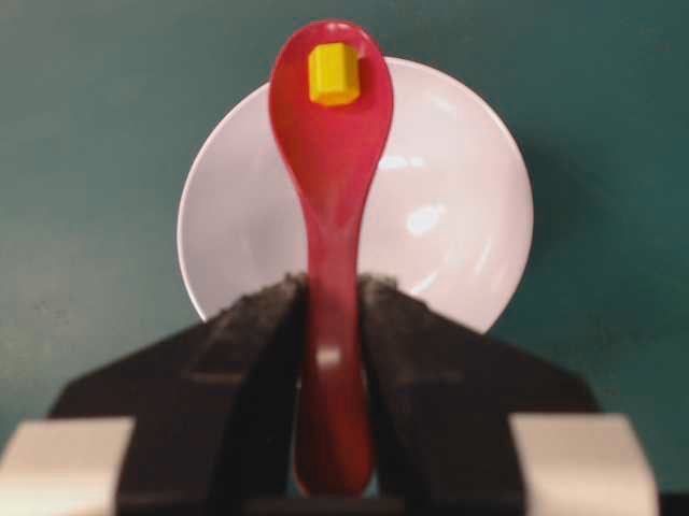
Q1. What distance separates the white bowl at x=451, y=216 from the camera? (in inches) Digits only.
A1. 13.5

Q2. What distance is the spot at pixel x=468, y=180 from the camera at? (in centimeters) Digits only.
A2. 33.3

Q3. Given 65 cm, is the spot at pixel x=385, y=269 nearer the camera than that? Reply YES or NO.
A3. YES.

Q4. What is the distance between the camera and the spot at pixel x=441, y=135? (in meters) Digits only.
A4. 0.339

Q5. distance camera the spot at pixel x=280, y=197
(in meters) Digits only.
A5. 0.359

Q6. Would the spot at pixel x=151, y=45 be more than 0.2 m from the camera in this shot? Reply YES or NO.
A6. YES.

